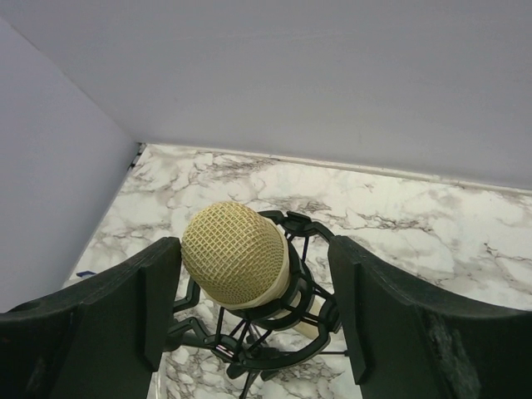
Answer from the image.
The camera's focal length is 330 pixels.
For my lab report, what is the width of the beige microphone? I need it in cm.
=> around 4.8 centimeters
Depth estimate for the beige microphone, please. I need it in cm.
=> around 13.7 centimeters
